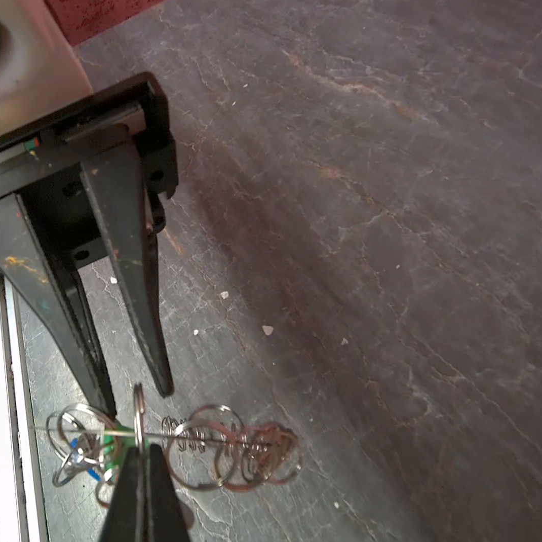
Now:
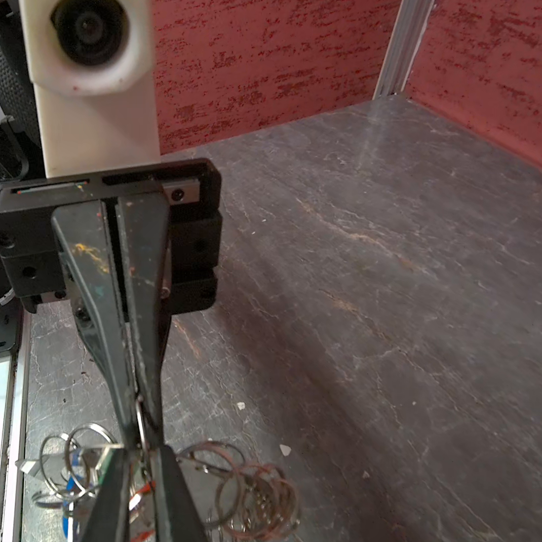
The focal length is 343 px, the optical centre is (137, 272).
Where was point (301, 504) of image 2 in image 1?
[282, 377]
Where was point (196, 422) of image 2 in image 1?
[182, 316]
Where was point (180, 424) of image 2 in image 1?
[166, 321]
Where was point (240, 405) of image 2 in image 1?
[224, 295]
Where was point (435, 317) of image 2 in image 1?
[431, 170]
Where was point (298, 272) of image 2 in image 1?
[283, 143]
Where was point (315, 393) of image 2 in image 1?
[298, 272]
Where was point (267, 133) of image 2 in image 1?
out of view
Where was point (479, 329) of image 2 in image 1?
[477, 176]
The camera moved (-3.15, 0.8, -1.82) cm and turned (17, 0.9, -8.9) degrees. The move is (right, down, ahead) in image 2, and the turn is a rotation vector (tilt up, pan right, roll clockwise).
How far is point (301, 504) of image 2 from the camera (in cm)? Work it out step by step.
Same point in image 1: (282, 377)
Lens distortion: small, but non-square pixels can throw off triangulation
Depth by eye ≈ 26.7 cm
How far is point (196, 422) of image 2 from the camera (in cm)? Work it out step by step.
Same point in image 1: (182, 316)
Lens distortion: small, but non-square pixels can throw off triangulation
Depth by eye ≈ 32.2 cm
